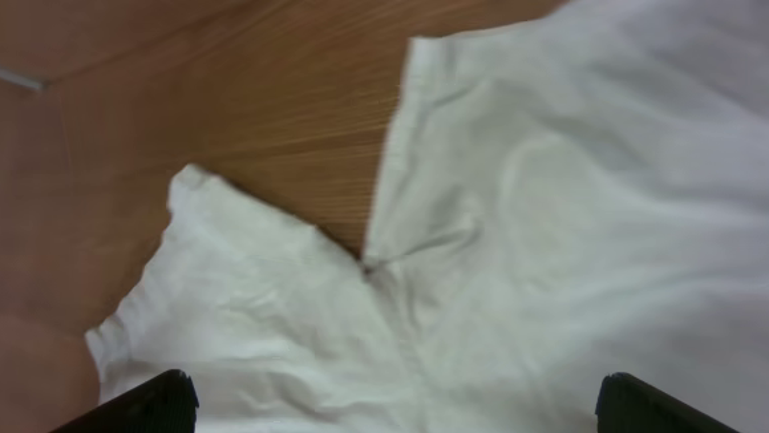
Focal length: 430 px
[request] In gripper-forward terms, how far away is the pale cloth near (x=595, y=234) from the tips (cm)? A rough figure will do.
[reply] 14
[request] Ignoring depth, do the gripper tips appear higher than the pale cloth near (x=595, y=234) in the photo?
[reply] no
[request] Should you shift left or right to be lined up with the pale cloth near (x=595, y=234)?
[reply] right
